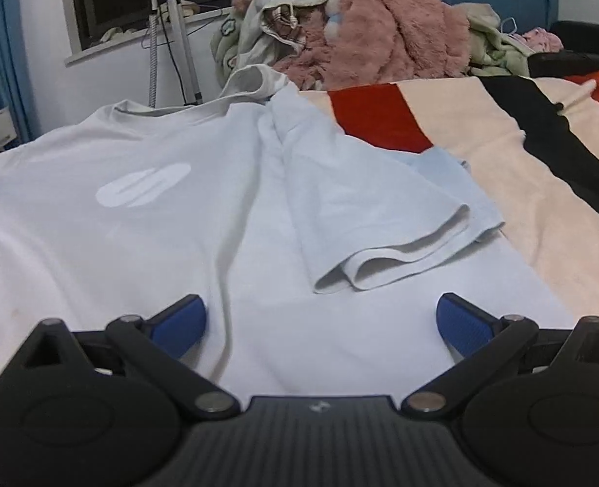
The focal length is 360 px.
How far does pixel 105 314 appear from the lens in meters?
0.174

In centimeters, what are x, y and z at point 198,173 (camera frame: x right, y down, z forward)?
(-8.7, -5.9, 30.0)

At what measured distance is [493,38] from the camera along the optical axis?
0.912 m

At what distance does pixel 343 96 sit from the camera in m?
0.419

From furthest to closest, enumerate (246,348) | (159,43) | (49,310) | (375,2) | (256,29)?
(159,43), (256,29), (375,2), (49,310), (246,348)

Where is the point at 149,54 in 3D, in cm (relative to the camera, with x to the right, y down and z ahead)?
(-66.0, -78.8, 130.3)

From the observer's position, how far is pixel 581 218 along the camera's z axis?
211 millimetres

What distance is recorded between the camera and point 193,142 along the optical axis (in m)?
0.356

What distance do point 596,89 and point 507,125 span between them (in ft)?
0.790

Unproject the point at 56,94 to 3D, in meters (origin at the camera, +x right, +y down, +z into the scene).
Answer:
(-1.177, -0.672, 1.339)

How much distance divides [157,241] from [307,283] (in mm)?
108

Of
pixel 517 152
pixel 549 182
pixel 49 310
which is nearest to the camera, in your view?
pixel 49 310

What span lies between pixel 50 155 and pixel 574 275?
0.548 metres

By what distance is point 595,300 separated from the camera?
6.07 inches

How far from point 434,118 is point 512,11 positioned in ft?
5.007

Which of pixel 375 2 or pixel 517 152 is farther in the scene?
pixel 375 2

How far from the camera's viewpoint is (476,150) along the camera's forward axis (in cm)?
29.4

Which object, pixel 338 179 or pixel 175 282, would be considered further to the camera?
pixel 338 179

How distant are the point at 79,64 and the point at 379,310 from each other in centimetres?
175.4

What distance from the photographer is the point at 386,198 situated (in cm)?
20.7

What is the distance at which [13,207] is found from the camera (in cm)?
29.0

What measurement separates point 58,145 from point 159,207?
258 millimetres

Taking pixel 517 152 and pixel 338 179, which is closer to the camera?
pixel 338 179
